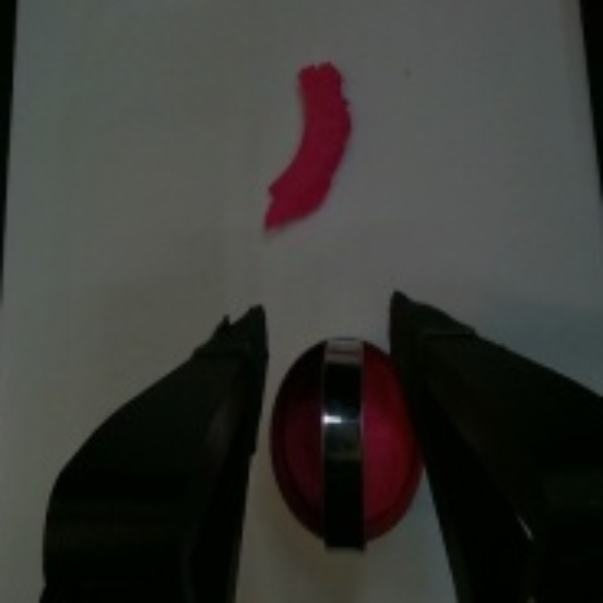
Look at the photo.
The actual distance between the soft scrap at pixel (309, 145) and the spot at pixel (588, 299) is close to 12.5 centimetres.
From the viewpoint of this photo, the spot at pixel (447, 60) is 22.5 centimetres away.
Measured from the camera, the spot at pixel (109, 54) is 24.4 centimetres away.
The depth at the spot at pixel (483, 214) is 21.6 centimetres.
